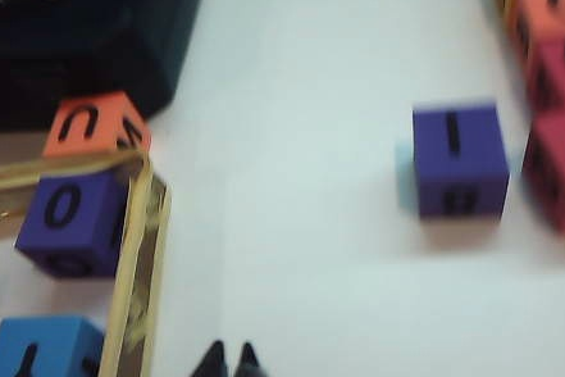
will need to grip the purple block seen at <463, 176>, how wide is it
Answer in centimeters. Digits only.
5.0

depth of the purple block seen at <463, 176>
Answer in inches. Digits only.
13.2

